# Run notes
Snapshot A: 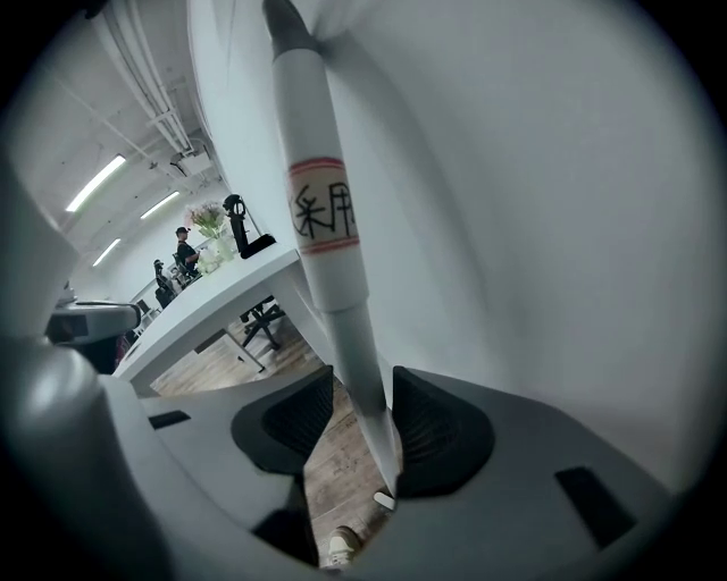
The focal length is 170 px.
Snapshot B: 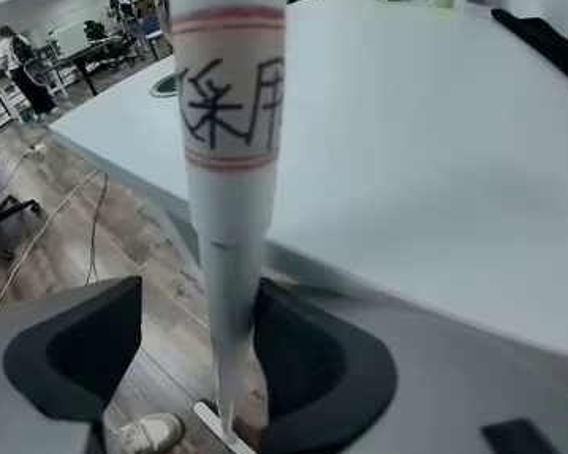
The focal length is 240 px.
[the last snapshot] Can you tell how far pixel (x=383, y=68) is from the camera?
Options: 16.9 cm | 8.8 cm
16.9 cm
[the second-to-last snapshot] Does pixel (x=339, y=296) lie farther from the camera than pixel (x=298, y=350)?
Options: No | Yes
No
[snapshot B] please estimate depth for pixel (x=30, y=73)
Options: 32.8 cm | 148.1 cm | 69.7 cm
148.1 cm
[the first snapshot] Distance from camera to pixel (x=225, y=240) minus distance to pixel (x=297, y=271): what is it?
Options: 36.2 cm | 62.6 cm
36.2 cm
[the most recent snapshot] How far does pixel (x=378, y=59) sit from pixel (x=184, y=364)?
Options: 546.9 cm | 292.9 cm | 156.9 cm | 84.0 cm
84.0 cm
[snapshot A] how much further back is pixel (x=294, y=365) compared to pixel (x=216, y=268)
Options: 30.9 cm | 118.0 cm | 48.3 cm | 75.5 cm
30.9 cm
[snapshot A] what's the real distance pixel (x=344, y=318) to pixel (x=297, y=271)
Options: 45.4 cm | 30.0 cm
30.0 cm
